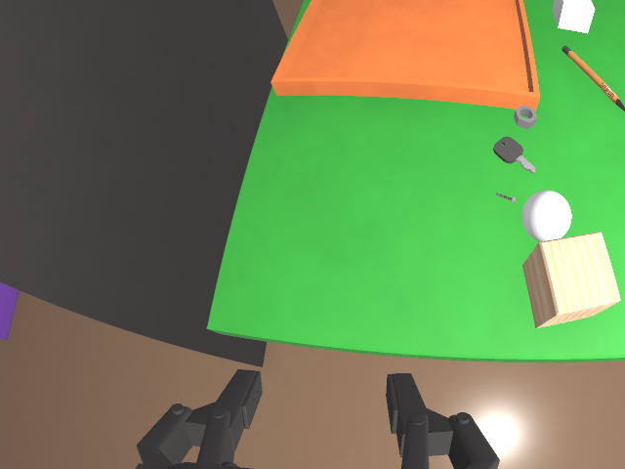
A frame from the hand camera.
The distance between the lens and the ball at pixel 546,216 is 23 centimetres.
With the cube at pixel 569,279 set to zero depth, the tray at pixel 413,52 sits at 17 centimetres.
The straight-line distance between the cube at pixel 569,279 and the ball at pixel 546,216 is 5 centimetres.
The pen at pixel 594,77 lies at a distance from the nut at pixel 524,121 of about 12 centimetres.
